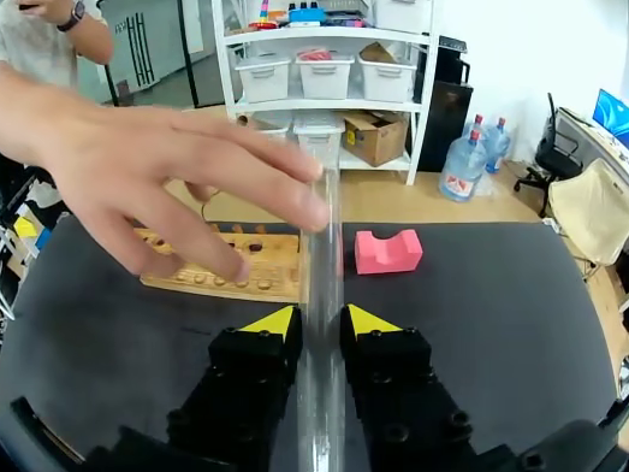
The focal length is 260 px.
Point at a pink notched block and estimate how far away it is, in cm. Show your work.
Pixel: (390, 251)
Edges: (388, 238), (389, 273)
Size in the image = sqrt((389 - 388)^2 + (273 - 238)^2) = 35 px
Real size: about 4.6 cm
Depth = focal length * real size / size in the image = 260 * 4.6 / 35 = 34.2 cm
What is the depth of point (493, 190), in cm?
166.8
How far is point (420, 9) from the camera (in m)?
0.876
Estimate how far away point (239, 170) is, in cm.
10.7
